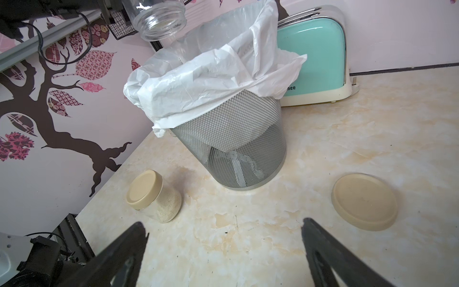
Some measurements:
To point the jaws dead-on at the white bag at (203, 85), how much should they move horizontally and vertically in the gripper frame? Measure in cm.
left 2.5 cm, up 5.6 cm
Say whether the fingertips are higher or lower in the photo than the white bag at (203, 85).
lower
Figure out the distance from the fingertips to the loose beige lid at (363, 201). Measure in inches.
11.5 in
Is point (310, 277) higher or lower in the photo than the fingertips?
lower
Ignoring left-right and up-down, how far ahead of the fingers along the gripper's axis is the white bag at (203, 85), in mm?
125 mm
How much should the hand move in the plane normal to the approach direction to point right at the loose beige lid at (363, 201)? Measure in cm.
right 23.0 cm, down 11.8 cm
